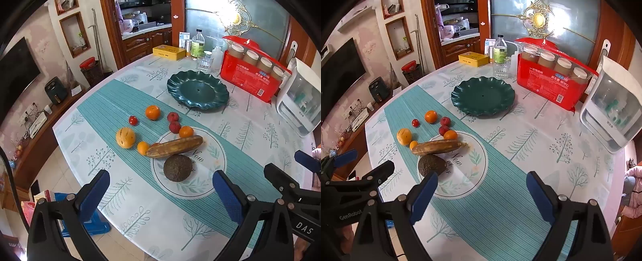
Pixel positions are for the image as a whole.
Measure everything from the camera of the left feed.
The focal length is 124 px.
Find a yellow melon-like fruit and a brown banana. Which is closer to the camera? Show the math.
Yellow melon-like fruit: at (125, 137), depth ~ 29.8 cm
Brown banana: at (174, 147), depth ~ 26.4 cm
Compare the depths: 26.4 < 29.8
Closer: brown banana
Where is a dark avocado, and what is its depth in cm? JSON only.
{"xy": [177, 168], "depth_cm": 24.1}
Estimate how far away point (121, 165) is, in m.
0.310
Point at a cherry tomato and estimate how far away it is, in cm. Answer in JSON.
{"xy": [132, 120], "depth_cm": 36.0}
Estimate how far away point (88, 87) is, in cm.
139.0
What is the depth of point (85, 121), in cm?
40.1
